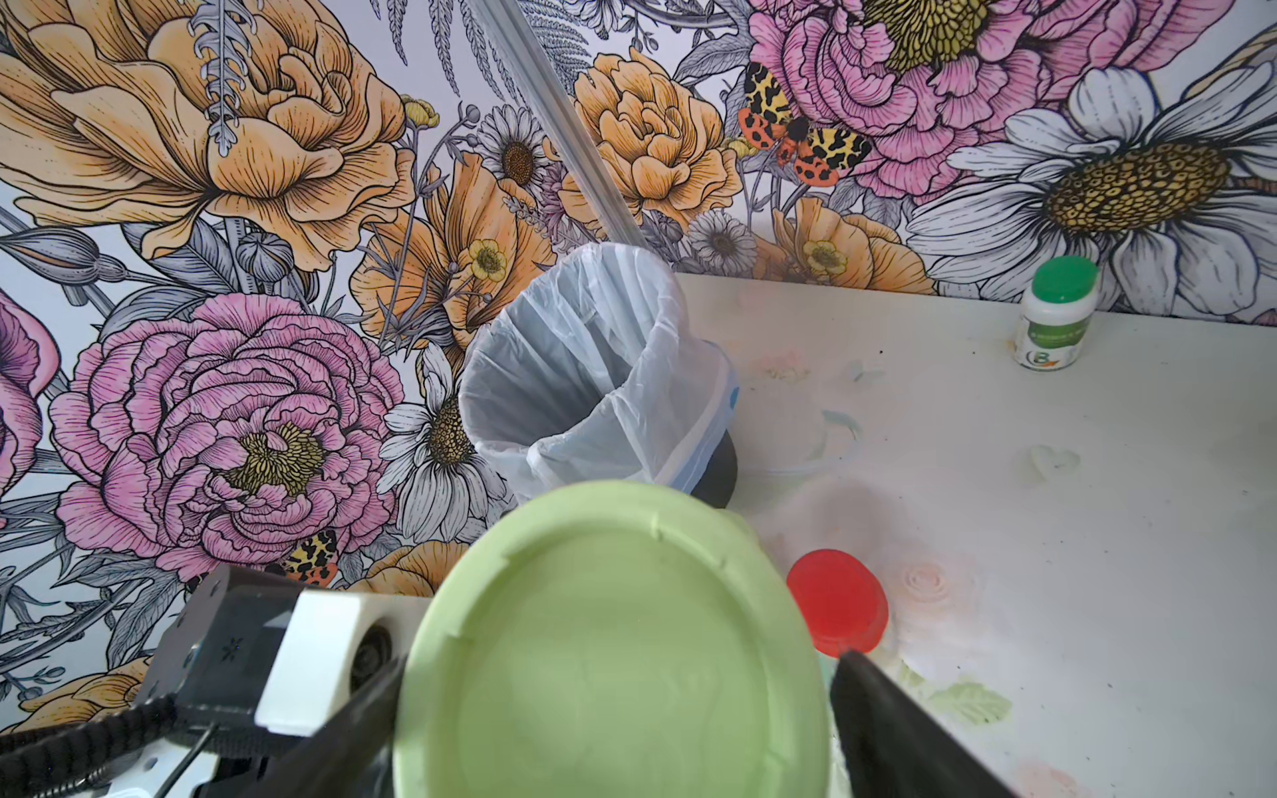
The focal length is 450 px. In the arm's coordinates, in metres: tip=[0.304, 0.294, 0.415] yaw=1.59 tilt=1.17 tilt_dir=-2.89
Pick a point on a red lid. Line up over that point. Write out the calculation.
Red lid: pixel (840, 596)
Where the gripper would land: (861, 756)
Offset right in the picture ≈ 0.025 m (measured parallel to the ground, though from here the point appears left of the landing spot)
Offset up in the picture ≈ 0.085 m
Picture right, in the arm's axes = (cos(yaw), sin(yaw)) = (cos(1.59), sin(1.59)) = (-0.019, 1.000)
Picture up, in the arm's axes = (-sin(yaw), cos(yaw)) = (-1.000, -0.019)
Move = offset right × picture right + offset up × picture up = 0.025 × (-0.019, 1.000) + 0.085 × (-1.000, -0.019) = (-0.085, 0.023) m
Target = tip + move = (0.304, 0.294) + (-0.085, 0.023) = (0.219, 0.317) m
Length of the move = √((-0.085)² + 0.023²) = 0.088 m
Lined up to begin with (within 0.02 m)? 0.088 ≥ 0.02, so no
